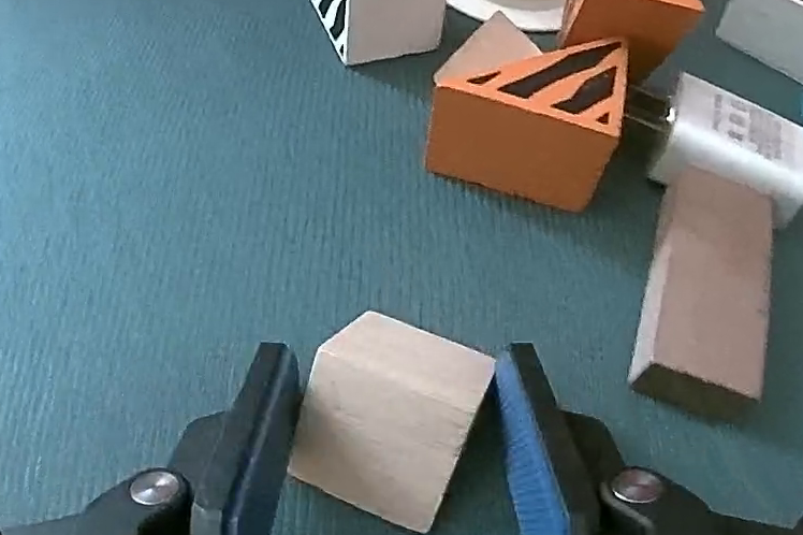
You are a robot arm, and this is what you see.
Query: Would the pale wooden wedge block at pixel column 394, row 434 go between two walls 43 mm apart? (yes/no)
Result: yes
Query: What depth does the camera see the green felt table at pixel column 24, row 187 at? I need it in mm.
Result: Close to 154 mm.
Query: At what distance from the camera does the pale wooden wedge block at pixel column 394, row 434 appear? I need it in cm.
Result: About 10.9 cm from the camera.
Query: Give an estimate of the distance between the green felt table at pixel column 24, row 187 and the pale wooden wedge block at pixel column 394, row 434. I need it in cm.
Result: roughly 11.5 cm
